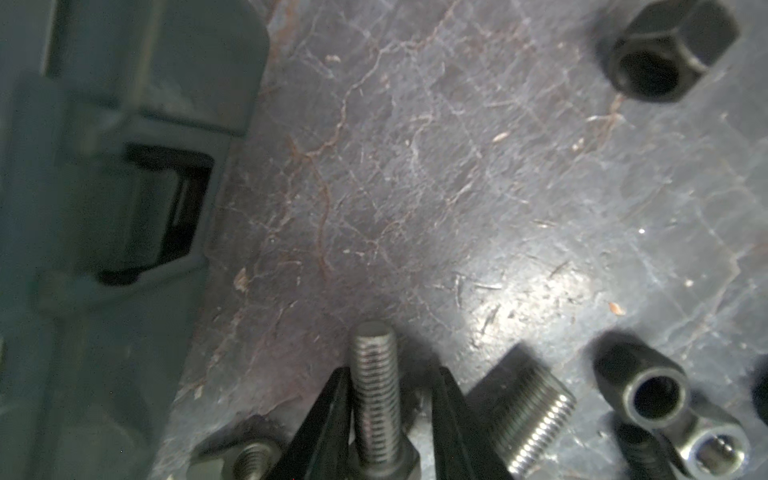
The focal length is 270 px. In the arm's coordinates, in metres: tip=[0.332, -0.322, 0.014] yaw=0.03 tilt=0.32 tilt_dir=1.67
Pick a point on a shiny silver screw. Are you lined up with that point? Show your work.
Shiny silver screw: pixel (385, 457)
Where the gripper would land: (387, 386)
Gap right in the image ≈ 0.000 m
Gap up in the image ≈ -0.012 m
Image right, in the arm's axes = (cos(yaw), sin(yaw)) = (cos(0.03), sin(0.03)) = (1.000, 0.030)
Image up, in the arm's axes = (-sin(yaw), cos(yaw)) = (-0.030, 1.000)
Move = gap right · image right + gap up · image up = 0.000 · (1.000, 0.030) + (-0.012) · (-0.030, 1.000) = (0.000, -0.012) m
Target = tip + move = (0.332, -0.322) + (0.000, -0.012) = (0.332, -0.334) m
Length of the move = √(0.000² + (-0.012)²) = 0.012 m
Lined up (within 0.02 m)? 0.012 < 0.02, so yes
